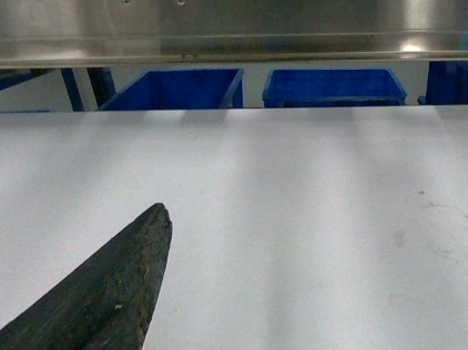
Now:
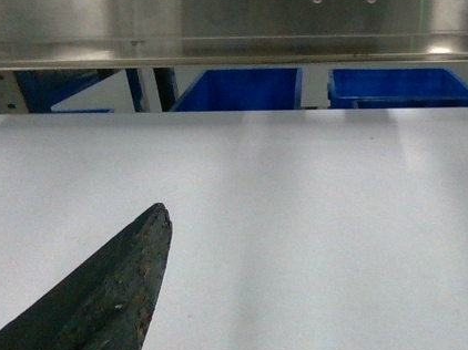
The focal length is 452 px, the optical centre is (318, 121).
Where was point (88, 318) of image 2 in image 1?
on the gripper
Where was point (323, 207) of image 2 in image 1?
[108, 204]
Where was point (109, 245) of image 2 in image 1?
on the gripper
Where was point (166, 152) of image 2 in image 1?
out of view
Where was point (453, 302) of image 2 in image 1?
[175, 297]
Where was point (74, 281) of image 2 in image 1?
on the gripper
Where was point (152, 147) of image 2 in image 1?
out of view
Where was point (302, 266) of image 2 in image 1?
[52, 261]
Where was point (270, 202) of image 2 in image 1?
[60, 199]
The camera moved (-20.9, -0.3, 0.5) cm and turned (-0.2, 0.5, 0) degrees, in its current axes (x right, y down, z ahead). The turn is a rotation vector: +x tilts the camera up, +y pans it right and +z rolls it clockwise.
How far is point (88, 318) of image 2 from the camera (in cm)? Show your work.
In image 1: it moves with the camera, so can't triangulate
Estimated depth: about 6.9 cm
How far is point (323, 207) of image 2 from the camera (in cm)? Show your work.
In image 1: (108, 204)
Lens distortion: small
Without the rotation = (108, 204) rotated by (0.2, -0.5, 0) degrees = (103, 203)
Parallax in x = 103 - 323 = -220 px
Pixels from centre = 103 - 318 = -215 px
Depth = (focal length * move right - pixels from centre * move ahead) / parallax = (452 * (-20.9) - (-215) * 0.5) / (-220) = (-9446.8 - (-107.5)) / (-220) = -9339.3 / (-220) = 42.5 cm
